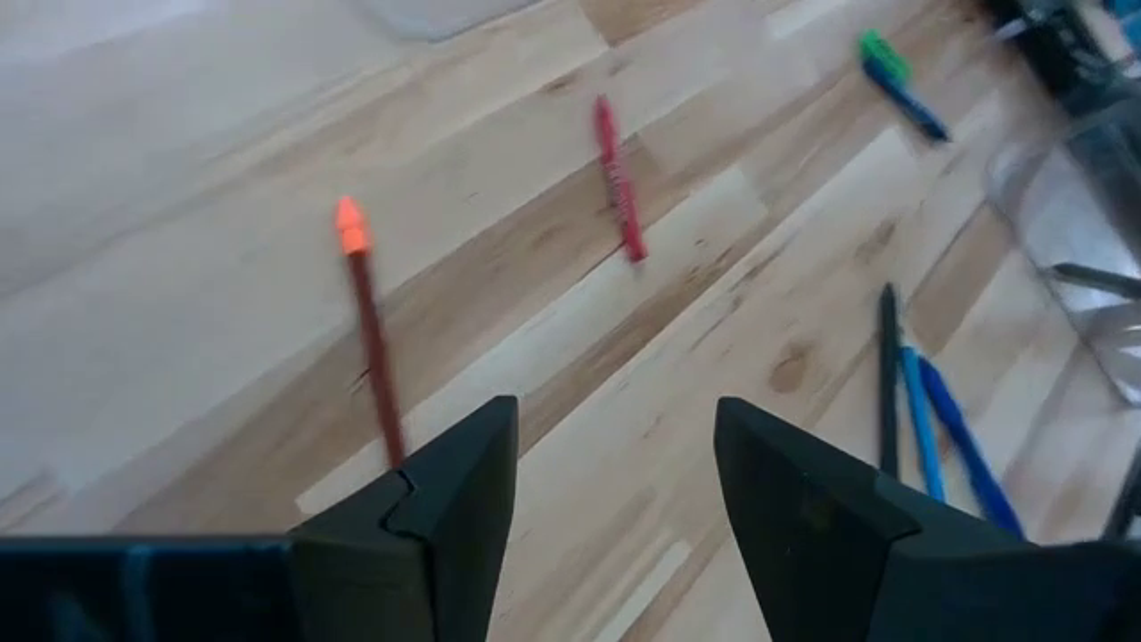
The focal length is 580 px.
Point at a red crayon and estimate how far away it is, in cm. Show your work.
Pixel: (619, 179)
Edge pixels: (596, 98), (639, 262)
Size in the image = √((639 − 596)² + (262 − 98)²) = 170 px
True size ≈ 8.9 cm
Depth = focal length × true size / size in the image = 580 × 8.9 / 170 = 30.4 cm
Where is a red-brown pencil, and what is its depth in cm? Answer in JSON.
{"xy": [366, 321], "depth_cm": 22.9}
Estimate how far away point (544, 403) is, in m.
0.26
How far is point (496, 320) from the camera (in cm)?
25.3
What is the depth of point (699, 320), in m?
0.30
